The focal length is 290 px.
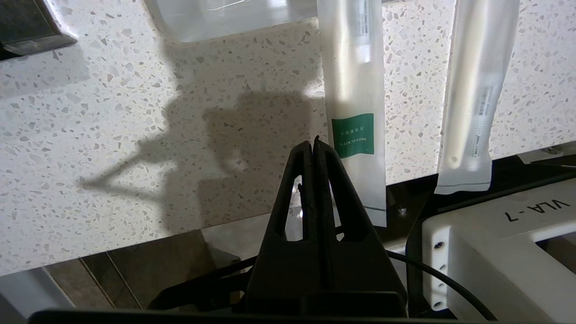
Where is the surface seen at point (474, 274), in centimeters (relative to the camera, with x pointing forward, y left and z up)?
(26.8, -17.1, -10.0)

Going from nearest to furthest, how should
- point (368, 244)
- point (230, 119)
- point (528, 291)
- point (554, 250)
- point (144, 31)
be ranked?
point (368, 244) < point (144, 31) < point (230, 119) < point (528, 291) < point (554, 250)

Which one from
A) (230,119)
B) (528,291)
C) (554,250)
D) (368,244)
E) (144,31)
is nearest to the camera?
(368,244)

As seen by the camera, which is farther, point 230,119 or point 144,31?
point 230,119

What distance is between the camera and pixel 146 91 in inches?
6.88

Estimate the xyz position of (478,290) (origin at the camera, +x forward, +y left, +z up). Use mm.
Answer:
(269, -175, -116)

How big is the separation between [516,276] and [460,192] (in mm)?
109

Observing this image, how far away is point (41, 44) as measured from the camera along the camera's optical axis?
132mm

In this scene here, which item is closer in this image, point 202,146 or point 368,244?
point 368,244

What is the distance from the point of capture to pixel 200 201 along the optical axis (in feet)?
0.70

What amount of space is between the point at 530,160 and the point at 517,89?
0.18 m

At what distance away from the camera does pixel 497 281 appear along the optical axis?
0.785 ft

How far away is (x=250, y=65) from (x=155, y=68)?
0.180 feet

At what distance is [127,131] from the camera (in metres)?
0.18

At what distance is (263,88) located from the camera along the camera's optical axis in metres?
0.18

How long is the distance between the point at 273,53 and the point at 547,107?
0.682ft

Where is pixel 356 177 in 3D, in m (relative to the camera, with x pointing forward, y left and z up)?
(0.203, -0.047, -0.008)

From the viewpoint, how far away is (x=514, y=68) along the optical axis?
0.653 feet

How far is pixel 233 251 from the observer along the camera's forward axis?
143.2 centimetres

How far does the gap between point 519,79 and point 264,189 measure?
19.6 centimetres

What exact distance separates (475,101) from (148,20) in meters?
0.21

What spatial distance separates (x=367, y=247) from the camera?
0.08m

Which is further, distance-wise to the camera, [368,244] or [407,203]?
[407,203]
